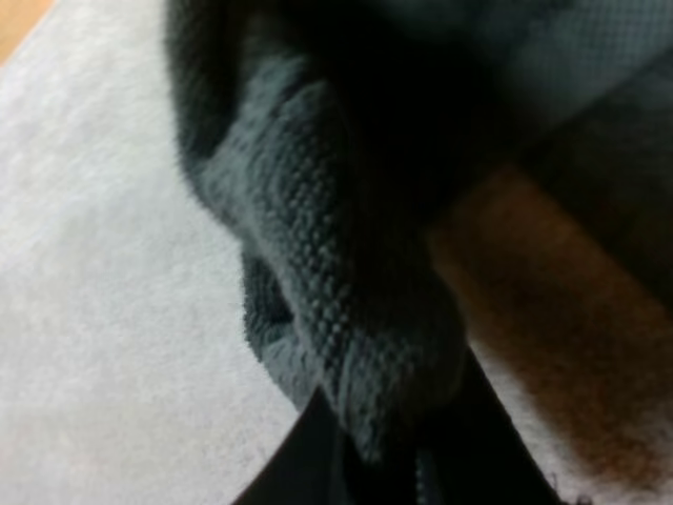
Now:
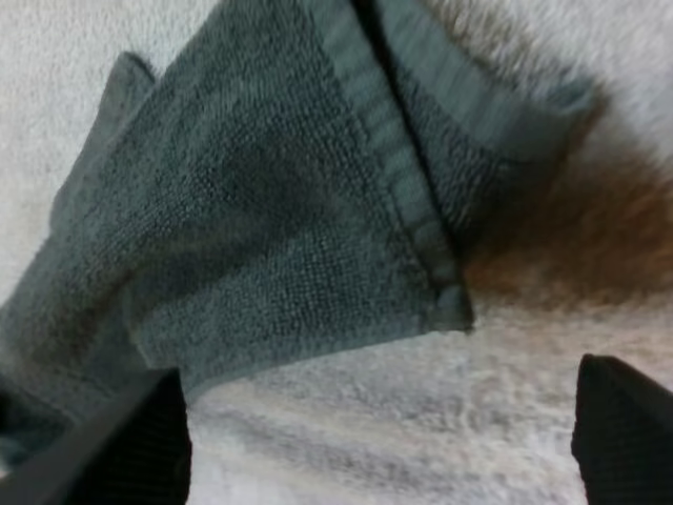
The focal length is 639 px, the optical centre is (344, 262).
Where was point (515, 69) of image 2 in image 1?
out of view
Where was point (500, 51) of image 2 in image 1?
out of view
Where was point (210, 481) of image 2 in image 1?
out of view
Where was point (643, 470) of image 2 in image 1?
on the gripper
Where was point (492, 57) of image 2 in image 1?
out of view
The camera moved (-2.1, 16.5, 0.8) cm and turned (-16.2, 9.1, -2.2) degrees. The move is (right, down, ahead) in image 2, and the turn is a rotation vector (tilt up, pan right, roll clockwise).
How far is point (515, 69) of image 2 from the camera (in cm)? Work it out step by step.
Match in image 1: out of view, so can't triangulate
Depth by eye ≈ 18.1 cm
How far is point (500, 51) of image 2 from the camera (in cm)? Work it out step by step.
Match in image 1: out of view, so can't triangulate
Depth by eye ≈ 18.3 cm
